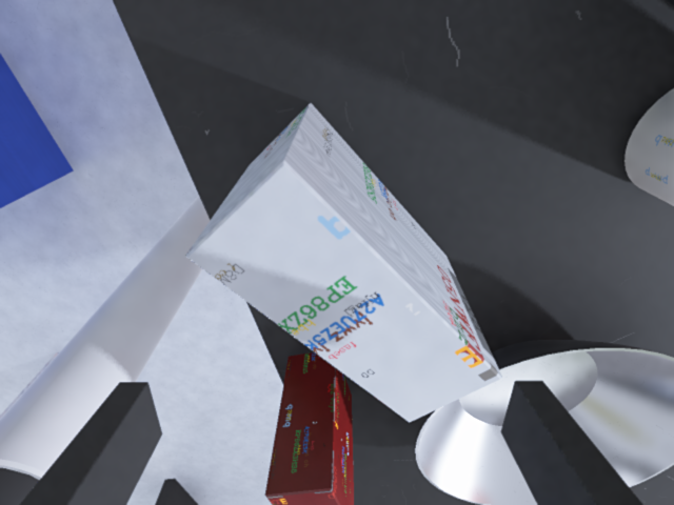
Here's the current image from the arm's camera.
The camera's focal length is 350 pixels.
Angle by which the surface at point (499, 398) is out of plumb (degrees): 90°
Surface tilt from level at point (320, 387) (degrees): 90°
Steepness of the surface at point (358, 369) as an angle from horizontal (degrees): 0°
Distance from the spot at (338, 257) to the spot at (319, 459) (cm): 13.0 cm
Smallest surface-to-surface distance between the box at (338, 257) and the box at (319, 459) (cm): 5.7 cm
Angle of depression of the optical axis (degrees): 58°
